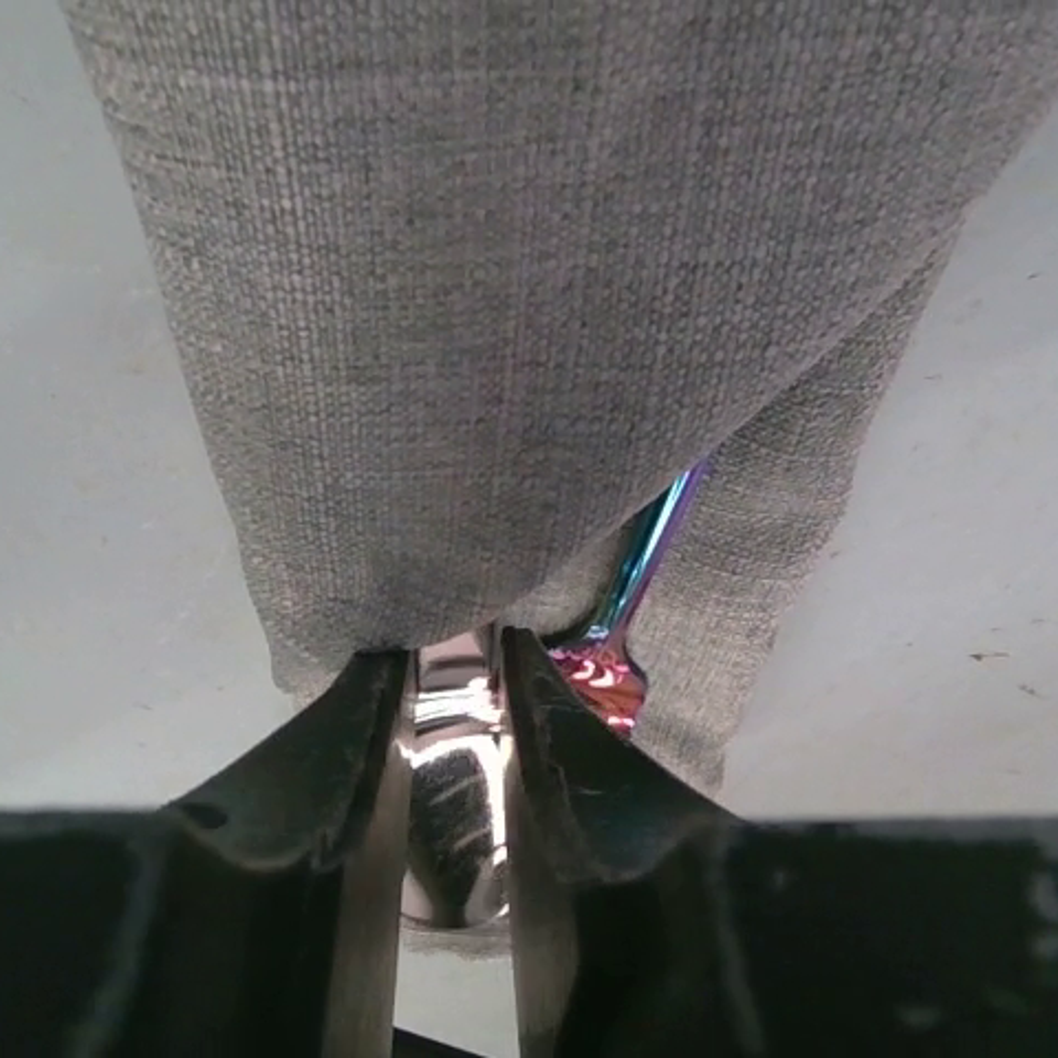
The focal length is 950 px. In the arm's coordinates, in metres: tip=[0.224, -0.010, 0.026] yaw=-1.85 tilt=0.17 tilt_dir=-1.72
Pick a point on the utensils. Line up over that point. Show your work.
Utensils: pixel (457, 776)
Where the gripper would land: (460, 645)
Gap right in the image ≈ -0.003 m
Gap up in the image ≈ -0.020 m
Image right, in the arm's axes = (cos(yaw), sin(yaw)) = (cos(-1.85), sin(-1.85)) = (-0.276, -0.961)
Image up, in the arm's axes = (-sin(yaw), cos(yaw)) = (0.961, -0.276)
Move = gap right × image right + gap up × image up = -0.003 × (-0.276, -0.961) + (-0.020) × (0.961, -0.276) = (-0.018, 0.008) m
Goal = tip + move = (0.224, -0.010) + (-0.018, 0.008) = (0.206, -0.002) m
Distance to move = √((-0.018)² + 0.008²) = 0.01970 m
Lined up to begin with (within 0.02 m)? 0.01970 < 0.02, so yes
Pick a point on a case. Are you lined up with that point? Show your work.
Case: pixel (545, 287)
Where the gripper would land: (460, 645)
Gap right in the image ≈ 0.007 m
Gap up in the image ≈ 0.072 m
Image right, in the arm's axes = (cos(yaw), sin(yaw)) = (cos(-1.85), sin(-1.85)) = (-0.276, -0.961)
Image up, in the arm's axes = (-sin(yaw), cos(yaw)) = (0.961, -0.276)
Move = gap right × image right + gap up × image up = 0.007 × (-0.276, -0.961) + 0.072 × (0.961, -0.276) = (0.067, -0.027) m
Goal = tip + move = (0.224, -0.010) + (0.067, -0.027) = (0.291, -0.037) m
Distance to move = √(0.067² + (-0.027)²) = 0.072 m
Lined up (within 0.02 m)? 0.072 ≥ 0.02, so no
